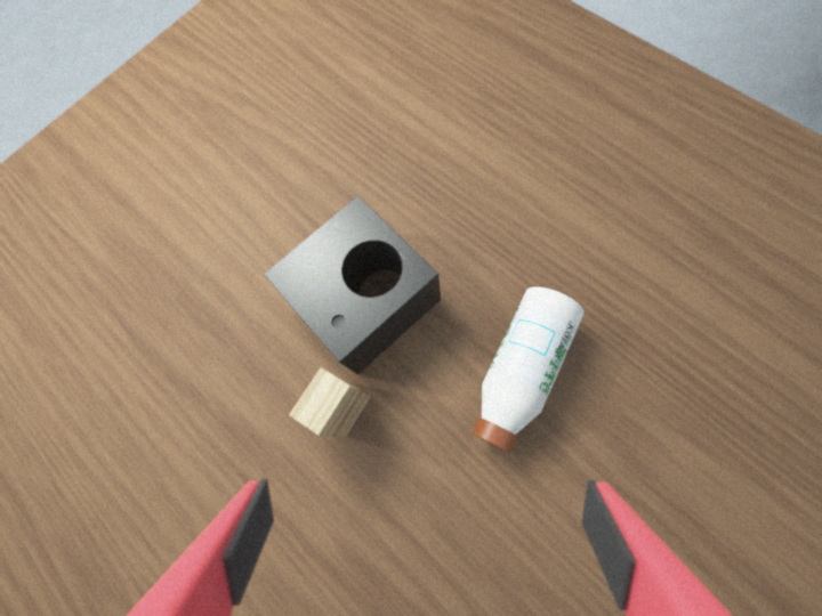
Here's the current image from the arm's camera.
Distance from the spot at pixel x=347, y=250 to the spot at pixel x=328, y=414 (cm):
12.3
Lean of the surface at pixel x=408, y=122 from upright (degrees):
90
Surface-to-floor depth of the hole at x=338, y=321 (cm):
0.4
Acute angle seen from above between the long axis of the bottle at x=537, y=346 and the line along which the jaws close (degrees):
62
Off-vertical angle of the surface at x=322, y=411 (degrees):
90
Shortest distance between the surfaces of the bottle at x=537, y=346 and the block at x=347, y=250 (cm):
6.2
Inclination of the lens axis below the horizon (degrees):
72
